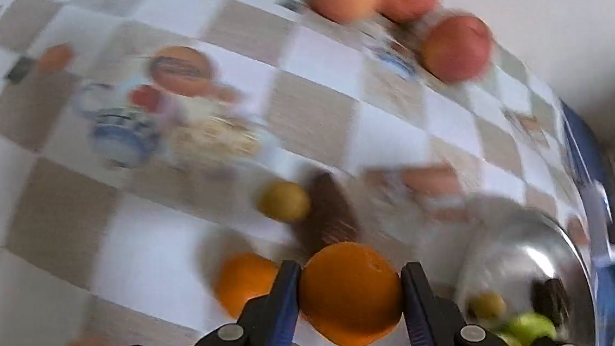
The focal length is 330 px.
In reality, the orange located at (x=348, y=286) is 0.033 m wide.
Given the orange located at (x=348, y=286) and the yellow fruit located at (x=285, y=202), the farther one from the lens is the yellow fruit.
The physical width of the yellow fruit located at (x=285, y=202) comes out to 0.028 m.
